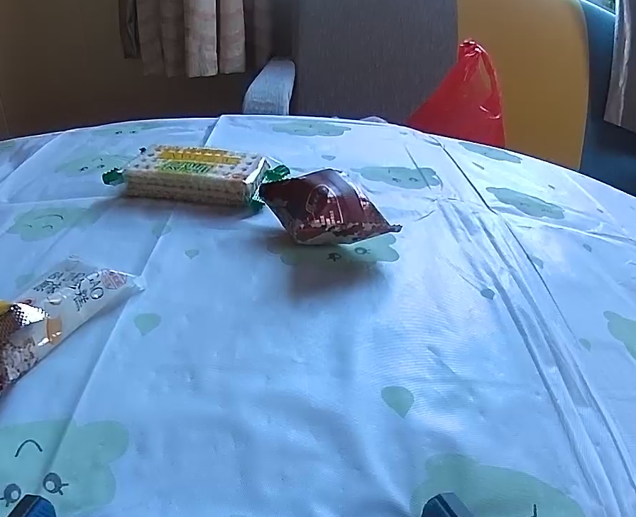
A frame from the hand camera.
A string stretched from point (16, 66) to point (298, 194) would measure 1.55 metres.
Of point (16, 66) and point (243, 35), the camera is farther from point (16, 66).
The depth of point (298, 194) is 0.23 metres.
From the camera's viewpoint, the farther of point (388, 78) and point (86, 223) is point (388, 78).
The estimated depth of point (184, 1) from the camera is 0.88 metres.
